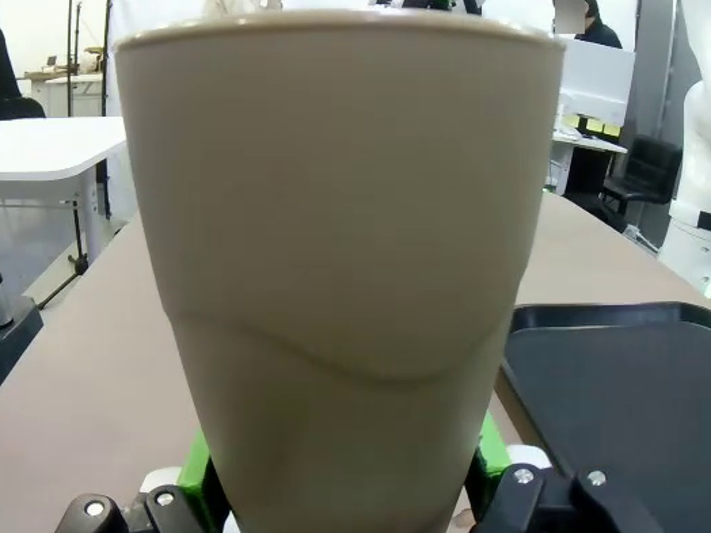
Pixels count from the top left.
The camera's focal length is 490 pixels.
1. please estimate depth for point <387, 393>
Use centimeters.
Looks like 7.2 cm.
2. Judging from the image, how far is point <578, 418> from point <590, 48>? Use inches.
I get 81.7 in.
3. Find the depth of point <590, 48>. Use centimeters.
It's 181.4 cm away.
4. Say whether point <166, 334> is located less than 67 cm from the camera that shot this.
Yes
